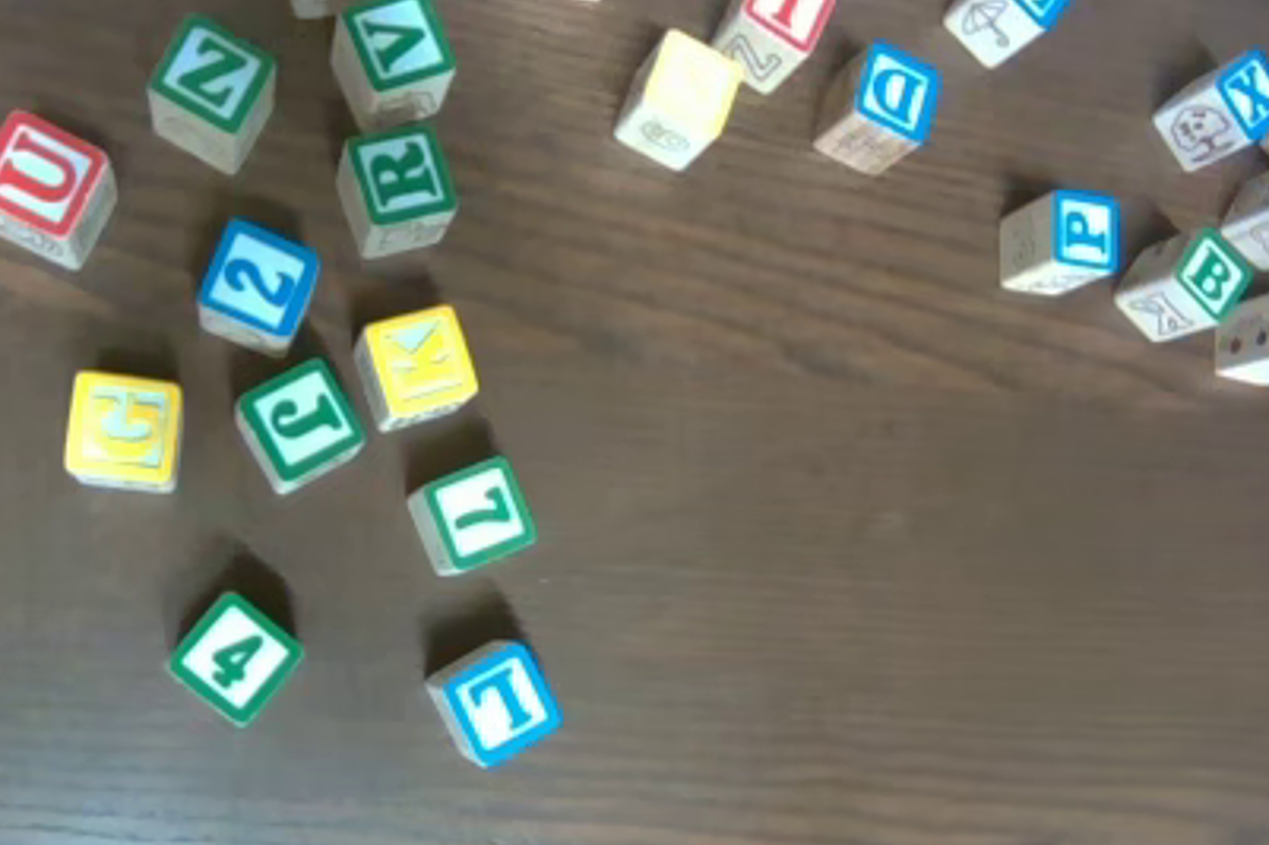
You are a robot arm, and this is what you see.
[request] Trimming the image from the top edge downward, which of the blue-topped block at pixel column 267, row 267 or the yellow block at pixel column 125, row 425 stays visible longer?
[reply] the yellow block
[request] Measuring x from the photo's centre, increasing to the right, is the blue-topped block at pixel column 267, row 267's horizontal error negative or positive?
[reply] negative
